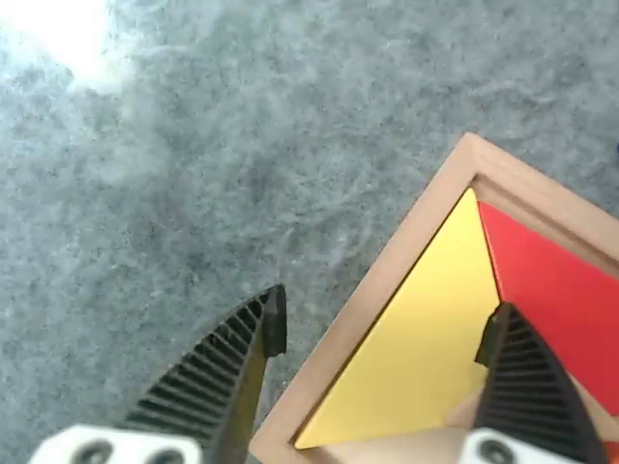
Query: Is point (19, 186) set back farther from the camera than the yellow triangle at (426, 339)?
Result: yes
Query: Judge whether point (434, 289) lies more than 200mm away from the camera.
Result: no
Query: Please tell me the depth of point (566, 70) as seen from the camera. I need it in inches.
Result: The camera is 5.5in from point (566, 70).
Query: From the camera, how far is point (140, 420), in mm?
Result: The depth is 81mm.
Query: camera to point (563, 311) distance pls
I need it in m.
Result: That's 0.127m.
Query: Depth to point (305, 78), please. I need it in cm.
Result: Close to 15.1cm.
